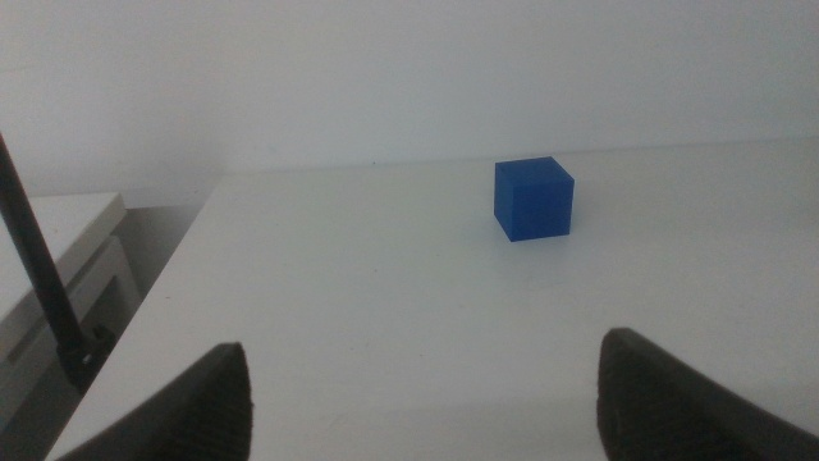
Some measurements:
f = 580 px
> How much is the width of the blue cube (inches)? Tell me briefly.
Around 2.6 inches across.
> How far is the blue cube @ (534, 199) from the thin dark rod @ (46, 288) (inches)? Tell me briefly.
It comes to 15.3 inches.
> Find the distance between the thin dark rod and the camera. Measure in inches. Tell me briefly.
The thin dark rod sits about 17.9 inches away.
